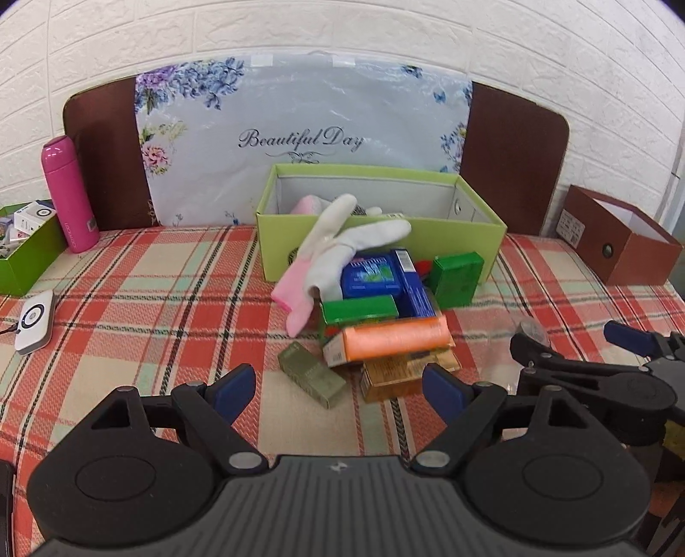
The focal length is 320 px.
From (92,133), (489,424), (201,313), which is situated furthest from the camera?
(92,133)

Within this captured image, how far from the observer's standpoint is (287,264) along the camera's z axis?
13.54 inches

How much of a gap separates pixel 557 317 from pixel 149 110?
0.63m

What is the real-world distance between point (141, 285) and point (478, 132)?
1.687 feet

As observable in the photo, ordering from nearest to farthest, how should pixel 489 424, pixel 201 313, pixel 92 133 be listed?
pixel 489 424 → pixel 201 313 → pixel 92 133

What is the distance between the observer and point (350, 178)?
1.426 ft

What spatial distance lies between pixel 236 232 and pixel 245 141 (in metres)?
0.13

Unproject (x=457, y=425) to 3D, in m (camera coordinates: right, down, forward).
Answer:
(0.030, 0.035, 0.072)

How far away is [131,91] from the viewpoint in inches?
12.57

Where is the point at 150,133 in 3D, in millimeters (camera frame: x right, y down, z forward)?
(-270, -225, 359)

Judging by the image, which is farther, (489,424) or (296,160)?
(296,160)

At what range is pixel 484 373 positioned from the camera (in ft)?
0.92

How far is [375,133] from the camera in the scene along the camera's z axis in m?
0.40

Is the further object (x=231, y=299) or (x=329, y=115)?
(x=329, y=115)

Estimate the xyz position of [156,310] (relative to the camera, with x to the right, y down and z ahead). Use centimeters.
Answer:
(-20.2, 2.3, 31.2)

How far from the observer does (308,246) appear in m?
0.31

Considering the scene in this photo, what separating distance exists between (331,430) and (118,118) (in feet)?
1.64

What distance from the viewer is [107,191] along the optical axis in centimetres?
41.0

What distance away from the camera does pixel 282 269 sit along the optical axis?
1.146 ft

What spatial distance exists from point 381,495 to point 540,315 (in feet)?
1.29

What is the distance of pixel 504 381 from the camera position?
0.27 metres

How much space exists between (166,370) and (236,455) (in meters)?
0.24

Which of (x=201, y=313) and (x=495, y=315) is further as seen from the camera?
(x=495, y=315)
